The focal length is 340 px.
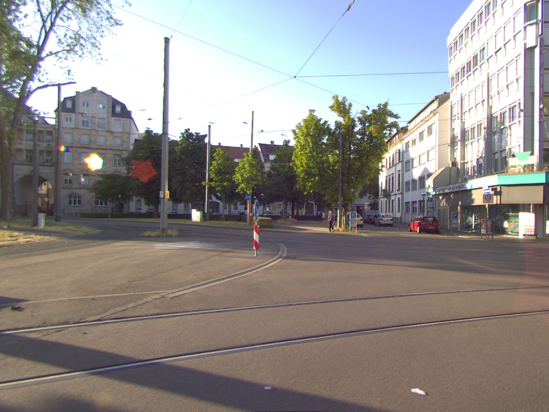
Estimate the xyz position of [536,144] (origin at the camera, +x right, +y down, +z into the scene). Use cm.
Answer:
(1701, -385, 2107)

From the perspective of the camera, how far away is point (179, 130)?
148ft

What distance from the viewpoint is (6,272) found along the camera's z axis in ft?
24.9

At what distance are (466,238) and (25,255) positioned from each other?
838 inches

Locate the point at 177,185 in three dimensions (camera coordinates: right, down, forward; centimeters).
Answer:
(-1322, -269, 4743)

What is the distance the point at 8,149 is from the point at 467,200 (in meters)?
33.2

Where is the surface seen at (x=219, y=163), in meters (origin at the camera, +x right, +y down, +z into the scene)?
(-6.36, -4.70, 39.91)

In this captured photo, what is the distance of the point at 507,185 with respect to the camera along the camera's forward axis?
20534 mm

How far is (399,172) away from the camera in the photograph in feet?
169

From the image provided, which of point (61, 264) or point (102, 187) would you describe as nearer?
point (61, 264)

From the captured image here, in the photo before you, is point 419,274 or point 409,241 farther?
point 409,241

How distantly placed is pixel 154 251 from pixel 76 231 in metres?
12.9

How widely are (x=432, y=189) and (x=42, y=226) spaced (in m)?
31.2

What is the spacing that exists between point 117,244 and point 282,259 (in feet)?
24.3

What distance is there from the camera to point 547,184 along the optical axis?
753 inches

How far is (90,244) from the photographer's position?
1422cm

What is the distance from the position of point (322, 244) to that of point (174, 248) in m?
6.25

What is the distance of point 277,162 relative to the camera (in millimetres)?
41946

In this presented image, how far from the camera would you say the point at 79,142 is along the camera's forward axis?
70824 mm

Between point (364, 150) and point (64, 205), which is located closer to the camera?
point (364, 150)

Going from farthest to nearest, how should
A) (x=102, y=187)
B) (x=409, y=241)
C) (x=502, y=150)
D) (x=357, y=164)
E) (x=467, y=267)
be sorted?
(x=102, y=187)
(x=357, y=164)
(x=502, y=150)
(x=409, y=241)
(x=467, y=267)

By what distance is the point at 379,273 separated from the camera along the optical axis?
771 centimetres

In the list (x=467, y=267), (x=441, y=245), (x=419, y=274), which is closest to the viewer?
(x=419, y=274)
